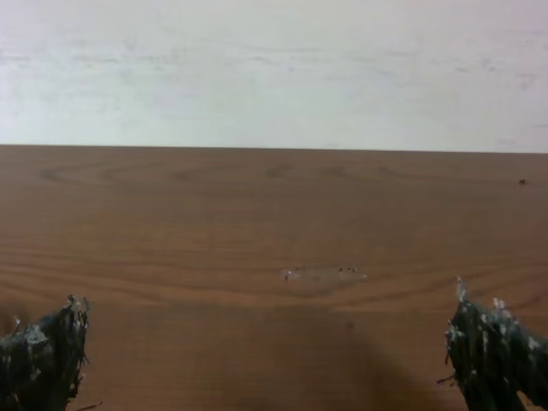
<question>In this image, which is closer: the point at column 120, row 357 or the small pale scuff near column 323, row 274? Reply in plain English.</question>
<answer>Going with the point at column 120, row 357.</answer>
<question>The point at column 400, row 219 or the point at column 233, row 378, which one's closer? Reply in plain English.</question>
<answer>That would be the point at column 233, row 378.</answer>
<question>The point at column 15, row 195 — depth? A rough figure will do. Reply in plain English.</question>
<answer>About 469 millimetres.</answer>
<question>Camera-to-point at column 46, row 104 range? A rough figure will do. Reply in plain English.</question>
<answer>It's 578 millimetres away.</answer>
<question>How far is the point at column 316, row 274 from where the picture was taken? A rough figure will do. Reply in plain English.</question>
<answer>It's 360 millimetres away.</answer>
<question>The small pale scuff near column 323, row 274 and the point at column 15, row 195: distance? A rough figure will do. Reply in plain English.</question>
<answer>That's roughly 410 millimetres.</answer>
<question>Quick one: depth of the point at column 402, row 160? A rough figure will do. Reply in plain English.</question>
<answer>It's 592 millimetres away.</answer>
